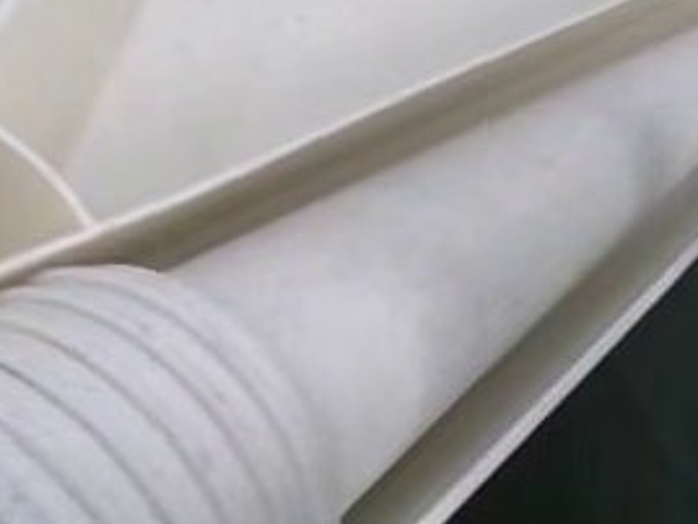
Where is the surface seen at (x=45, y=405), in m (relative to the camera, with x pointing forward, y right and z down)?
(0.083, -0.024, 0.011)

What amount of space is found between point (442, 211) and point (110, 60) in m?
0.061

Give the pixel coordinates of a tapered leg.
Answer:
[349,294]

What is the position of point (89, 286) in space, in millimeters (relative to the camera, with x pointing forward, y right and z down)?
(97, -24, 2)

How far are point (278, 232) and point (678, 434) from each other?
0.181 metres

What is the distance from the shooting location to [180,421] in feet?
0.287

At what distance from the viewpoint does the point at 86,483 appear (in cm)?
8.0

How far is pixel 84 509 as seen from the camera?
0.079 meters

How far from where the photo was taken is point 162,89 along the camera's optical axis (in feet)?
0.580

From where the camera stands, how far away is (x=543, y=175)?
17.1 cm

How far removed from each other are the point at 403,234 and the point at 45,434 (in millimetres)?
67

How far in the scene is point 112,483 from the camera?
0.081m

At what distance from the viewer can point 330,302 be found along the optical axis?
121 millimetres

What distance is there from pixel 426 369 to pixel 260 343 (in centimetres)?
3.4

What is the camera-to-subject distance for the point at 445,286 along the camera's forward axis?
0.449 feet
